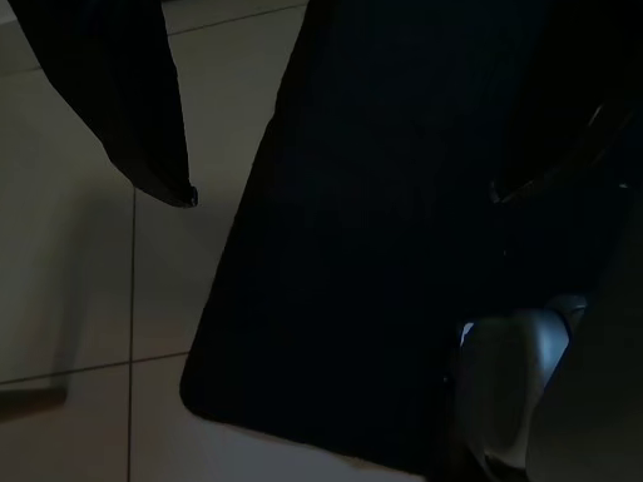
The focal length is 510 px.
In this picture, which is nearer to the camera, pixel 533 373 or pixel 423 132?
pixel 533 373

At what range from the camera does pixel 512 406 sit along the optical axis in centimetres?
28.5

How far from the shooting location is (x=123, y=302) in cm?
62.8

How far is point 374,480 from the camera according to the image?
0.562m

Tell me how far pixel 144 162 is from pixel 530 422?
23.5cm

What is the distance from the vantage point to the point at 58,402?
0.565 metres

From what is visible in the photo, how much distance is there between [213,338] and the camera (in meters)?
0.601

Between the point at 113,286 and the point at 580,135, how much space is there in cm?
62.8

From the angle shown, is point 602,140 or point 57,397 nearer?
point 602,140

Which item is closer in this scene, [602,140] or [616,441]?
[602,140]

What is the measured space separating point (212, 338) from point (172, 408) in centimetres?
9.0

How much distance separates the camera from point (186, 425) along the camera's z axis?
57.3 centimetres

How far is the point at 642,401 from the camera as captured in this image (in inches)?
6.31

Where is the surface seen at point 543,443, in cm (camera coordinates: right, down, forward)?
(9.9, 9.0, 22.9)

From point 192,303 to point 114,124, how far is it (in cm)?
58.2

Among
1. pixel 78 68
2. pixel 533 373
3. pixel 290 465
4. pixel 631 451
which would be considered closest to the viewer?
pixel 78 68

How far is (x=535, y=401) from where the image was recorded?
253 millimetres

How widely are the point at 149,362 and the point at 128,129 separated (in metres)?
0.559

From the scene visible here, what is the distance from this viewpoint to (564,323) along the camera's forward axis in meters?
0.290

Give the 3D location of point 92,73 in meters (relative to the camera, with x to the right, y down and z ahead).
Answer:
(-0.032, -0.023, 0.070)

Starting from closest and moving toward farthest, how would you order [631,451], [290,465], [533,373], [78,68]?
1. [78,68]
2. [631,451]
3. [533,373]
4. [290,465]

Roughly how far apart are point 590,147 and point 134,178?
3.12 inches

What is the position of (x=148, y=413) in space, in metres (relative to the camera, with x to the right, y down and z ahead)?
(-0.199, 0.198, 0.574)
